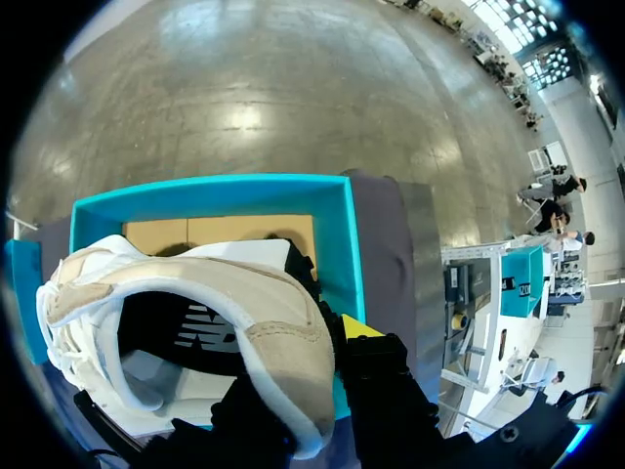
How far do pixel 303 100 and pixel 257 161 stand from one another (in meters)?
0.633

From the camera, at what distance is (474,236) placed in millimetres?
1777

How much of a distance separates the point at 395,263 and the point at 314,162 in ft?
3.320

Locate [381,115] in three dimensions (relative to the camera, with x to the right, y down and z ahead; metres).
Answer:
(0.472, -1.069, 1.491)

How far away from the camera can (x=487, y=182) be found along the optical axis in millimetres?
2053

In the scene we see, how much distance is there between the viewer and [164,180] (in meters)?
0.895

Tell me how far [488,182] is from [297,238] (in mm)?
2947

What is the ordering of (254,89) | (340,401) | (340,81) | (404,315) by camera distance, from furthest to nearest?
(340,81)
(254,89)
(404,315)
(340,401)

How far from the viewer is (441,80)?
211.5cm

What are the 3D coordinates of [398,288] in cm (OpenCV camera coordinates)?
(15.0, 10.0, 39.8)

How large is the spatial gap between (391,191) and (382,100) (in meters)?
1.677

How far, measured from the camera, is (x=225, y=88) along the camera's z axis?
41.73 inches

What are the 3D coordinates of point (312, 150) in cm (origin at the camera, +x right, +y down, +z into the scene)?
(-8.6, -57.4, 123.6)

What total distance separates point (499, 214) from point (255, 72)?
326.5 cm

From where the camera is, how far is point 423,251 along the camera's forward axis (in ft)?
1.426

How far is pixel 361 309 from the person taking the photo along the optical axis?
0.703ft

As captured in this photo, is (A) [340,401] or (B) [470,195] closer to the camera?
(A) [340,401]

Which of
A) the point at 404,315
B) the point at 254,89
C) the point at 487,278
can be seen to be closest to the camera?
the point at 404,315

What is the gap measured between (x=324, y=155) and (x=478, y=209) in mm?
1846

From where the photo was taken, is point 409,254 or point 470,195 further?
point 470,195

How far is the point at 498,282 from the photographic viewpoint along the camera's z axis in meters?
0.664

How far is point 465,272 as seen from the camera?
876mm

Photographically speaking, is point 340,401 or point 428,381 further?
point 428,381
